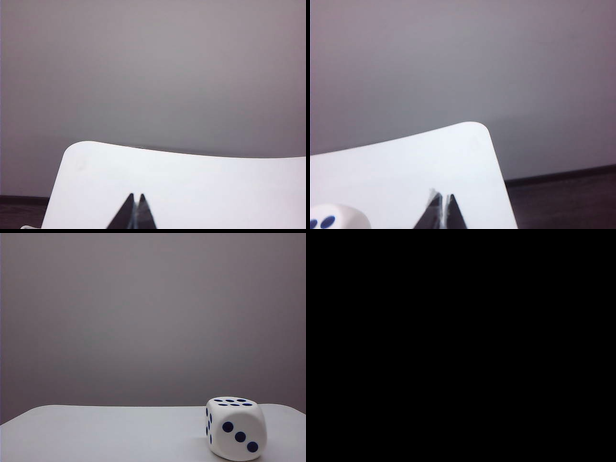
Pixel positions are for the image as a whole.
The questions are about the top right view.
How far ahead of your fingertips is the dice located at 336,217, counting only the way the gripper faces?
8.5 cm.
what sideways move puts the gripper in line with the dice located at 336,217?
Something like 14.1 cm left.
Please tell me if, in the camera image, the end effector must shift up or down to be aimed at the dice located at 336,217.
Go down to aim at the dice located at 336,217.
